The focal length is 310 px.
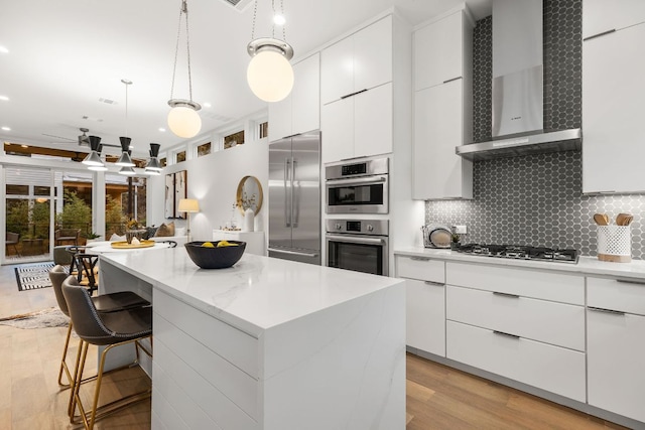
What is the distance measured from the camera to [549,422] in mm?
1847

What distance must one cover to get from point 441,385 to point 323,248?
5.32 feet

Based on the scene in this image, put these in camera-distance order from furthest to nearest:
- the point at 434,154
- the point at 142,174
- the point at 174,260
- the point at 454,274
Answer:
the point at 142,174, the point at 434,154, the point at 454,274, the point at 174,260

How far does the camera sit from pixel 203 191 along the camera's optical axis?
6.78 meters

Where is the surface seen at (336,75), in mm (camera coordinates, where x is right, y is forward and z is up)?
(140, 3227, 1444)

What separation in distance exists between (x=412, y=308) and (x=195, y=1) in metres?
3.19

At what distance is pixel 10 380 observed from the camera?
7.55ft

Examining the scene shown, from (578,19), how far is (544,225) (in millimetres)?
1613

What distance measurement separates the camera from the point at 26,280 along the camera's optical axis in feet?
18.3

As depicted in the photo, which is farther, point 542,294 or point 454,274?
point 454,274

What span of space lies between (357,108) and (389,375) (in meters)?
2.41

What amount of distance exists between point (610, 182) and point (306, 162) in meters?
2.54

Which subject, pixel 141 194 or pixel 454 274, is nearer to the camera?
pixel 454 274

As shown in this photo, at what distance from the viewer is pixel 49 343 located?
9.67 ft

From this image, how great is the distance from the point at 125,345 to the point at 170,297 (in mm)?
1615

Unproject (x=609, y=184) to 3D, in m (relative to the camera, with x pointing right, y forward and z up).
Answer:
(1.88, 2.05, 0.20)

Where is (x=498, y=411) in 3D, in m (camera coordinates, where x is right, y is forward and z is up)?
(1.10, 1.95, -1.23)

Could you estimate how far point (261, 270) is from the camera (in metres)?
1.70

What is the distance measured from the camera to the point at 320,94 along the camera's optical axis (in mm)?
3367

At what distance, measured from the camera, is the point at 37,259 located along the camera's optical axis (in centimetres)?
762

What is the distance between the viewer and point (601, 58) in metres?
2.08

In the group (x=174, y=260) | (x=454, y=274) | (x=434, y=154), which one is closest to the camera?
(x=174, y=260)

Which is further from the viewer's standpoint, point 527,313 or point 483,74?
point 483,74
